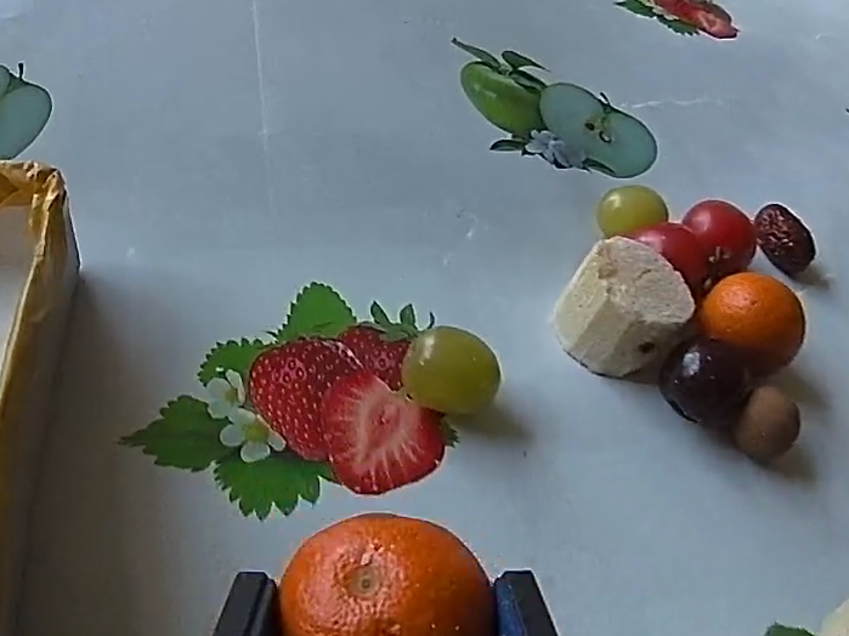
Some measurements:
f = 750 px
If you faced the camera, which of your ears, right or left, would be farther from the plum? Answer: right
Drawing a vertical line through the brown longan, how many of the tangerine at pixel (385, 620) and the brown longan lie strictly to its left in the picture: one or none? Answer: one
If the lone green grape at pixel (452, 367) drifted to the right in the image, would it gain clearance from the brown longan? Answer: no
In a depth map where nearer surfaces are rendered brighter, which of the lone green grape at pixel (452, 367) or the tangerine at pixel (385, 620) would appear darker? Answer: the lone green grape
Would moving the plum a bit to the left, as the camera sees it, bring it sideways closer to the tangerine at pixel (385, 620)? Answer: yes
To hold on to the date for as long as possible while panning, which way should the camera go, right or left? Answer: right
